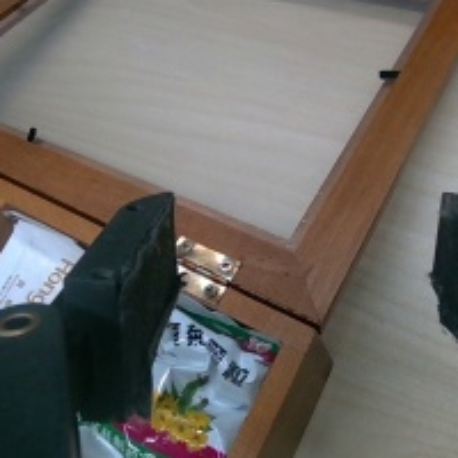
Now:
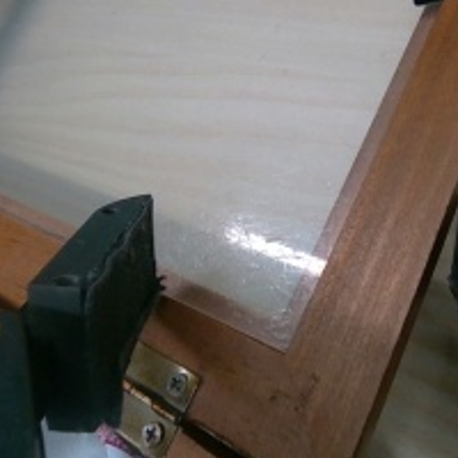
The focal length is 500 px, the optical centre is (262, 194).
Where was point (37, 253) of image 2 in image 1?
[114, 189]
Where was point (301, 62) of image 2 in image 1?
[292, 103]
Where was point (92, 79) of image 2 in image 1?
[123, 87]
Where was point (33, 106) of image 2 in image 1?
[65, 99]
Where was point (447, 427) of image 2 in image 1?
[369, 335]
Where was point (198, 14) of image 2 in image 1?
[217, 56]
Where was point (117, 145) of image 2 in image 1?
[142, 138]
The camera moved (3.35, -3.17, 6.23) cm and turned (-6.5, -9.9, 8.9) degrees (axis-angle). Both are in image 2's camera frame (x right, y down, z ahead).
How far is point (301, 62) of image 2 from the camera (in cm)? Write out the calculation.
In image 1: (292, 103)
Lens distortion: small
Without the rotation = (292, 103) rotated by (6.5, 9.9, -8.9) degrees = (362, 29)
Disparity in x = 362 - 301 = 61 px
Pixels from centre = 362 - 262 = 100 px
Depth = (focal length × move right - pixels from centre × move ahead) / disparity = (500 × 3.35 - 100 × 6.23) / 61 = (1675 - 623) / 61 = 1052 / 61 = 17.2 cm
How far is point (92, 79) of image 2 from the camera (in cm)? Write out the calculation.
In image 1: (123, 87)
Lens distortion: small
Without the rotation = (123, 87) rotated by (6.5, 9.9, -8.9) degrees = (191, 47)
Disparity in x = 191 - 92 = 99 px
Pixels from centre = 191 - 262 = -71 px
Depth = (focal length × move right - pixels from centre × move ahead) / disparity = (500 × 3.35 - (-71) × 6.23) / 99 = (1675 - (-442.33)) / 99 = 2117.33 / 99 = 21.4 cm
